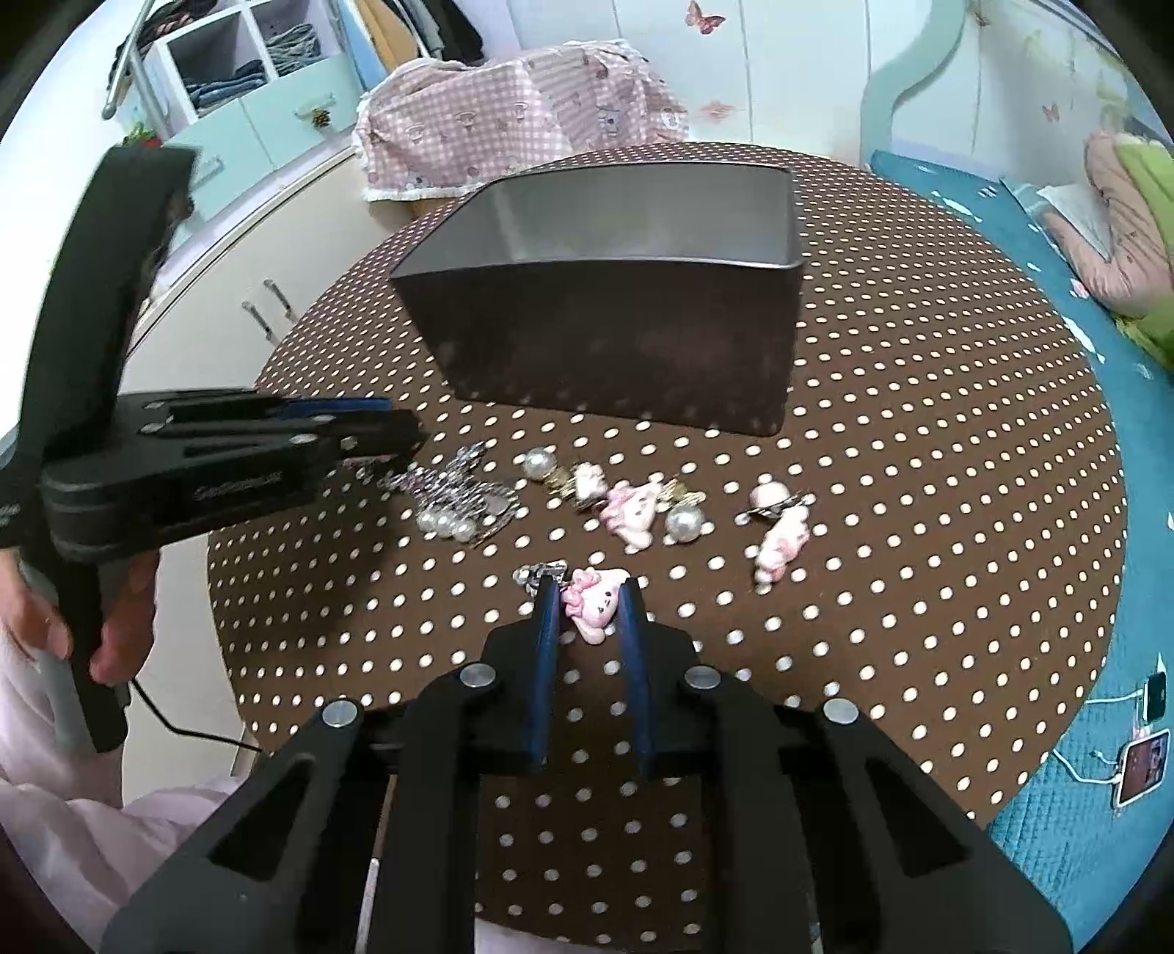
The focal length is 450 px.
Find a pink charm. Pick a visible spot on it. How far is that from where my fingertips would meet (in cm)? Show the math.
Where the fingertips would meet: at (589, 603), depth ~ 12.9 cm
Pink charm: at (629, 511), depth ~ 14.1 cm
Ahead = object depth - fingertip depth = 14.1 - 12.9 = 1.2 cm
Right of the fingertips ~ 1.3 cm
Down from the fingertips ~ -2.6 cm
Total distance = sqrt(ahead**2 + right**2 + down**2) = sqrt(1.2**2 + 1.3**2 + (-2.6)**2) = 3.1 cm
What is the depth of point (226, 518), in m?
0.084
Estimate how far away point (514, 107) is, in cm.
67.7
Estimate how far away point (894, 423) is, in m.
0.143
